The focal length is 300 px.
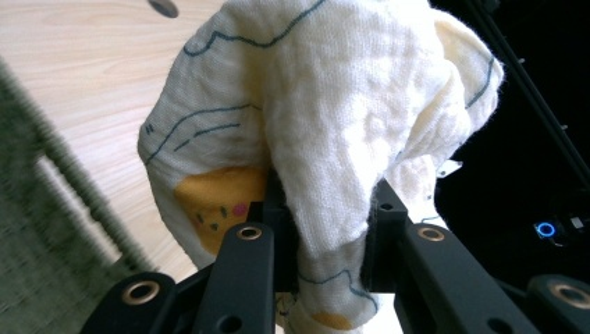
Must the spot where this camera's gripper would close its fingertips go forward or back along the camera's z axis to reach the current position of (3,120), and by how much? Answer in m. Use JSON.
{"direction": "forward", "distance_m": 0.074}

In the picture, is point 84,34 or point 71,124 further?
point 84,34

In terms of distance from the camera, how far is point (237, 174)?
0.101 m

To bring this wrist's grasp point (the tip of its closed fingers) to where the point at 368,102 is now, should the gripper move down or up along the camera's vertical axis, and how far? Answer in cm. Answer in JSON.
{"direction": "up", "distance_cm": 2.4}

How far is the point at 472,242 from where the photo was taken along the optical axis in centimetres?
151.4

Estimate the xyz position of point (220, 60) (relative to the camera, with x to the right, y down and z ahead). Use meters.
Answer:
(-0.021, -0.030, 0.085)

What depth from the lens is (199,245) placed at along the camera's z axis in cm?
11.3

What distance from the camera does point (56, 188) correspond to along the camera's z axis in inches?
7.82

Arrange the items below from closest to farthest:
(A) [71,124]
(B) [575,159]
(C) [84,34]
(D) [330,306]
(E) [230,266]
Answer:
(E) [230,266]
(D) [330,306]
(A) [71,124]
(C) [84,34]
(B) [575,159]

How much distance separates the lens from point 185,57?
89 millimetres

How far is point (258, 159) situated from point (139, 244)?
242 mm

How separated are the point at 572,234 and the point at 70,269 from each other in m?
1.779

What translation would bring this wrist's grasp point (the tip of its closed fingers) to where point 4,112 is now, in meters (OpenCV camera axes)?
(-0.184, -0.041, 0.067)

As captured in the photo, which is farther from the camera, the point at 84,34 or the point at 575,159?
the point at 575,159

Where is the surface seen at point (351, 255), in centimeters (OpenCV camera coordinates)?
(1.5, 2.3, 7.8)

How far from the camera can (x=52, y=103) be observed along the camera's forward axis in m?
0.288

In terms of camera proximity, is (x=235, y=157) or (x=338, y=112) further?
(x=235, y=157)

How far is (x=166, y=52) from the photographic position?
42.2 cm

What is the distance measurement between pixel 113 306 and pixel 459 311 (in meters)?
0.060

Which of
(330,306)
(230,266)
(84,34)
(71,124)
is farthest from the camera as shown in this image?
(84,34)

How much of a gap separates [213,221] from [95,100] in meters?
0.299

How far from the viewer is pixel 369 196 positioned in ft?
0.251

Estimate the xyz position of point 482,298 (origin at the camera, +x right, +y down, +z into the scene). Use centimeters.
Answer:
(3.3, 2.3, 5.2)

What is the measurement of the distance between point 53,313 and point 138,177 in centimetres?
13.6

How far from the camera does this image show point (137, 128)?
13.28 inches

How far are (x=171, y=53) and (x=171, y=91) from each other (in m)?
0.387

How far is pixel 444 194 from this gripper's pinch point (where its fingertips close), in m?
1.582
